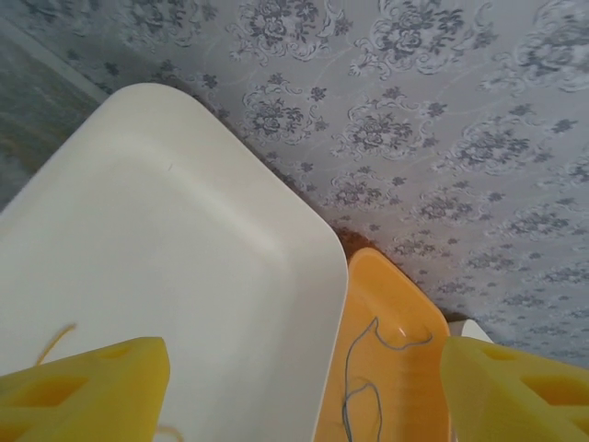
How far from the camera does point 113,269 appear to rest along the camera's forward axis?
0.898 feet

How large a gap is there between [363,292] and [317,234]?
154 mm

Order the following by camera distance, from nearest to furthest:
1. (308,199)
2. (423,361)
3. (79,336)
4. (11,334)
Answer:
(11,334) < (79,336) < (308,199) < (423,361)

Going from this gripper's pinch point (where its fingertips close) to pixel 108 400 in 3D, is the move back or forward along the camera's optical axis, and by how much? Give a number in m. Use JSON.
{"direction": "back", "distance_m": 0.025}

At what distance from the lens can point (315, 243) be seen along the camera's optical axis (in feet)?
1.19

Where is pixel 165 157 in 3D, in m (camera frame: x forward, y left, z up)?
(0.313, 0.116, 0.055)

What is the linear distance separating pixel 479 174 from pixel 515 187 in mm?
35

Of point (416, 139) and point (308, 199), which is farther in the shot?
point (308, 199)

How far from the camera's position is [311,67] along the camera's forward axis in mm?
256

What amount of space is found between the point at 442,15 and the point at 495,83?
0.06 m

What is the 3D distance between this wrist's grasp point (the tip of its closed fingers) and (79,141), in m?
0.19

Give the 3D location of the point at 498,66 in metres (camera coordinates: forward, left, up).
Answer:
(0.225, -0.126, 0.098)

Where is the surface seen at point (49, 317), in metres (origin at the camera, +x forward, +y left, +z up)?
(0.238, 0.166, -0.064)

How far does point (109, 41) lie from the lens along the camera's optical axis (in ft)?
0.90

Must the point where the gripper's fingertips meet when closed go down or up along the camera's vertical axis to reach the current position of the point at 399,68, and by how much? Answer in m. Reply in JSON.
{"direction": "up", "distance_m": 0.138}

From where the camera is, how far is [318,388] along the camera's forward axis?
30.1 centimetres

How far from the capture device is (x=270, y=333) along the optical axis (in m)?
0.36

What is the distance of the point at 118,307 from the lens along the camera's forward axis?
0.27 m

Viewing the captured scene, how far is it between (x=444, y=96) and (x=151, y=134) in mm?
226

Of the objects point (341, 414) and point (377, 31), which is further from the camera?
point (341, 414)

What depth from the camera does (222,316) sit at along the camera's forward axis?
0.33 m

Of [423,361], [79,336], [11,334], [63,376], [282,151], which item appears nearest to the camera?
[63,376]

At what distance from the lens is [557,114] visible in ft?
0.80

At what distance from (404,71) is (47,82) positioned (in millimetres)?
265

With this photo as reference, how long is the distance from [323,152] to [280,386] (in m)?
0.21

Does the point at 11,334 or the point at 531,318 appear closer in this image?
the point at 11,334

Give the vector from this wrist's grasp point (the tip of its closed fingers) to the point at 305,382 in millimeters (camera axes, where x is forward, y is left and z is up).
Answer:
(219, -4, -105)
